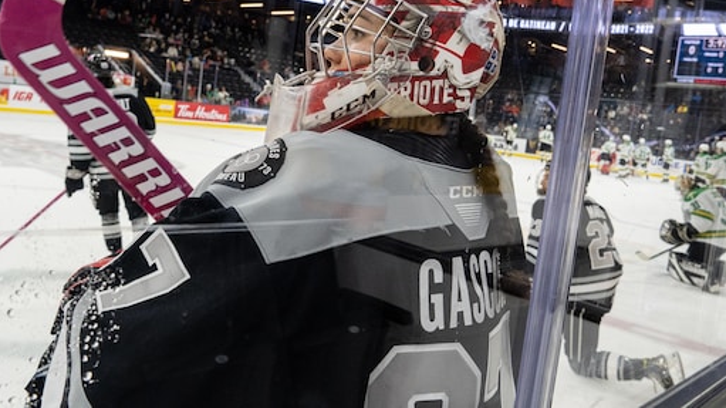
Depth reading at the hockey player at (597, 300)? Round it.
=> 5.1 m
